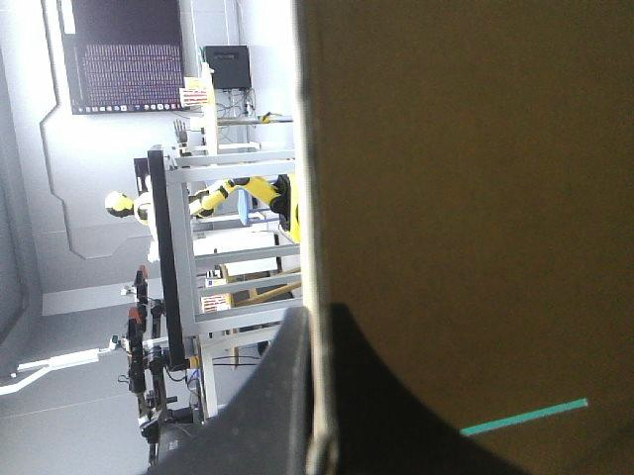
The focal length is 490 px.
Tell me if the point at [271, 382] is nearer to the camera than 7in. yes
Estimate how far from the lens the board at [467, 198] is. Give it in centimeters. 14.2cm
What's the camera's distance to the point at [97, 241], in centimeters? 496.4cm
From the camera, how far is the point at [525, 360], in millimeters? 151mm
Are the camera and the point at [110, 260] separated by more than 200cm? yes
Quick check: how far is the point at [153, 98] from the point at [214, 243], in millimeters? 1754mm
